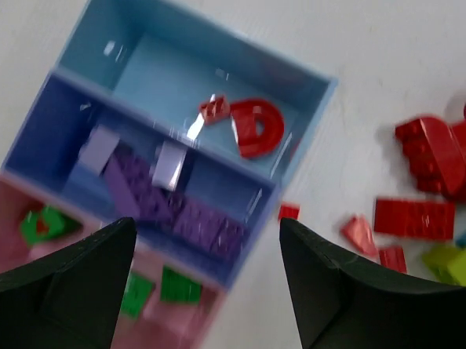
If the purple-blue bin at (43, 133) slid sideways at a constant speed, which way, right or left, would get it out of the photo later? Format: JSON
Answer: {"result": "right"}
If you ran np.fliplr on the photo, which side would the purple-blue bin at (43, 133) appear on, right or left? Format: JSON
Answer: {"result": "right"}
